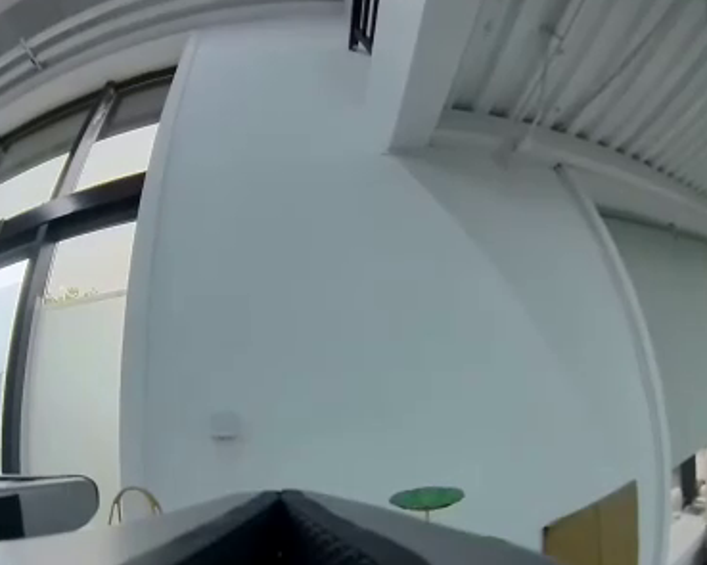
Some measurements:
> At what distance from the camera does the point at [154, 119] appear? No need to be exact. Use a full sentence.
The point at [154, 119] is at a depth of 2043 millimeters.
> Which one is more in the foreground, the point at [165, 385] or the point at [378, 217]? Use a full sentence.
Of the point at [165, 385] and the point at [378, 217], the one in front from the camera's view is the point at [165, 385].
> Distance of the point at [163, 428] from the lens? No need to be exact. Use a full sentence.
Measured from the camera, the point at [163, 428] is 705 millimeters away.
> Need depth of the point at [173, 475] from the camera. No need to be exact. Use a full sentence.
Looking through the camera, the point at [173, 475] is about 642 millimeters away.
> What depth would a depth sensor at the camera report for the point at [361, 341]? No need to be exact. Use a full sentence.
Seen from the camera, the point at [361, 341] lies at a depth of 961 millimeters.
